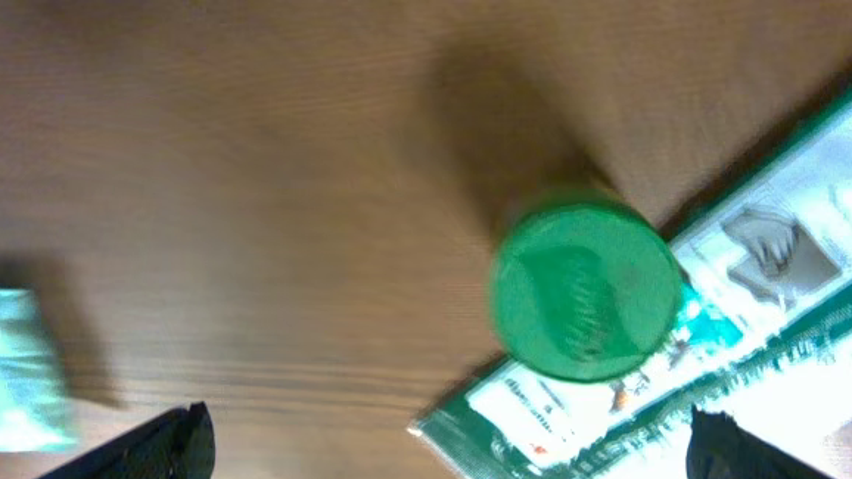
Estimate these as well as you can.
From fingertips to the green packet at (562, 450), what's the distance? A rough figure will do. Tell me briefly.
Looks like 199 mm.

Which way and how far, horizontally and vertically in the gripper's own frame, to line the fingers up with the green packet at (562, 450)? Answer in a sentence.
The sideways and vertical offset from the gripper's axis to the green packet at (562, 450) is 69 mm to the right and 135 mm down.

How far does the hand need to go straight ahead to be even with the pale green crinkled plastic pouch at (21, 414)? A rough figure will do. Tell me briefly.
The pale green crinkled plastic pouch at (21, 414): 168 mm.

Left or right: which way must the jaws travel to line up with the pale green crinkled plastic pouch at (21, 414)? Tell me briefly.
My answer: left.

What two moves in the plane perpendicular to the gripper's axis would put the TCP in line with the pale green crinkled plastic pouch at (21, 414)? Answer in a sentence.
To line the gripper up with the pale green crinkled plastic pouch at (21, 414) in its own frame, it should move 275 mm to the left and 149 mm down.

